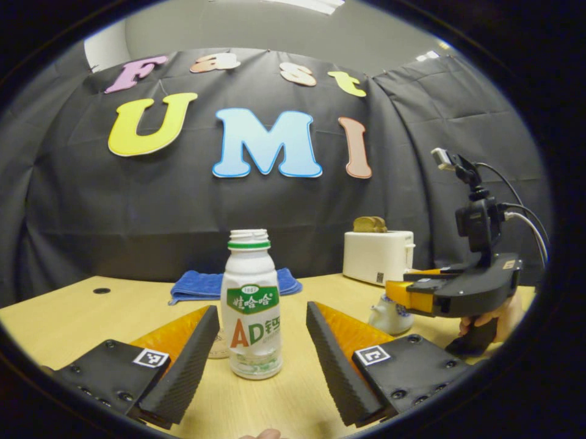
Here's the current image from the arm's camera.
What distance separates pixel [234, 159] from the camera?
59.5 cm
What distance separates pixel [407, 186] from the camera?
83.5 cm
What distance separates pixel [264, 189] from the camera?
62.8 cm
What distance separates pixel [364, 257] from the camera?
56.4 cm
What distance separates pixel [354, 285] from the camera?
53.9 cm
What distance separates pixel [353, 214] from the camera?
73.5 cm
